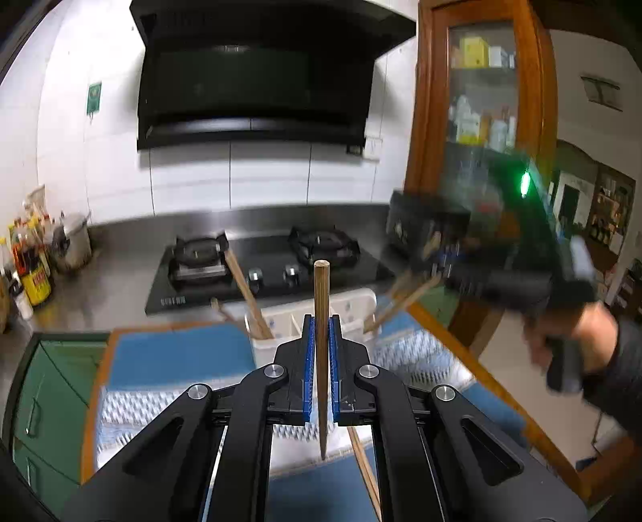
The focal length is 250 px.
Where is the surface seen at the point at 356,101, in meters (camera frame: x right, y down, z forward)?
(0.131, -0.625, 0.833)

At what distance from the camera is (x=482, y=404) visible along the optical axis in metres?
0.32

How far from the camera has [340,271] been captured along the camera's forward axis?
30.98 inches

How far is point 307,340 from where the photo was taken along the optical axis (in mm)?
101

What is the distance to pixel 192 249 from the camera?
72.5 centimetres

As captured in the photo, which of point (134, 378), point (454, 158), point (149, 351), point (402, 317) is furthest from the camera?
point (454, 158)

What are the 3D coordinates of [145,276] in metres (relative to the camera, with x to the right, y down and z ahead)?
(-0.568, 0.054, 0.638)

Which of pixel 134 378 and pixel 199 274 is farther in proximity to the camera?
pixel 199 274

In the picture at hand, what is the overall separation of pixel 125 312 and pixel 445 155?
4.429ft

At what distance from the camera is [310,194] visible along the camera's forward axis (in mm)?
1047

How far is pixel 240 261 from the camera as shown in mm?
786

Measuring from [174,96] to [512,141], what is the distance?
1.24 metres

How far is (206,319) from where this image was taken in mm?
523

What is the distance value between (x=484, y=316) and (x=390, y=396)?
3.467 feet

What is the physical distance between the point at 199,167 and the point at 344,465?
3.231 ft

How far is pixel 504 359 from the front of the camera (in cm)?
120.5

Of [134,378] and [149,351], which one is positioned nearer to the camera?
[134,378]

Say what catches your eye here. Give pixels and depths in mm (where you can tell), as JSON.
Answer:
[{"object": "chopstick", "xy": [321, 304], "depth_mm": 111}, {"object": "green light", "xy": [524, 185]}, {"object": "dark sleeve", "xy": [619, 373]}]
